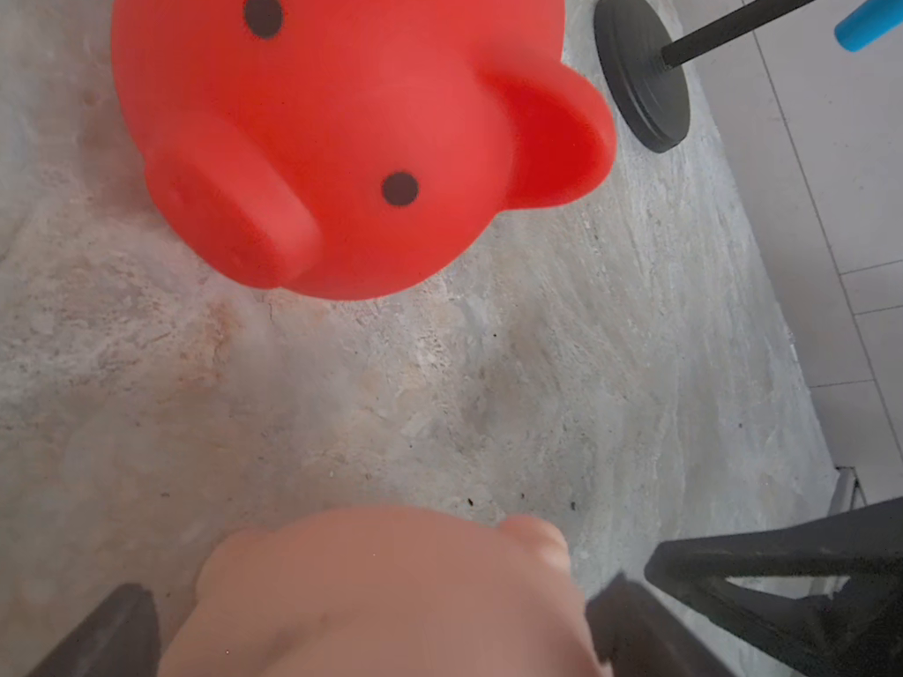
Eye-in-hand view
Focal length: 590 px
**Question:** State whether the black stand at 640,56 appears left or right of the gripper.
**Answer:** right

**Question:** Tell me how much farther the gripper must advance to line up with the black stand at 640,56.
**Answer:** 14.8 in

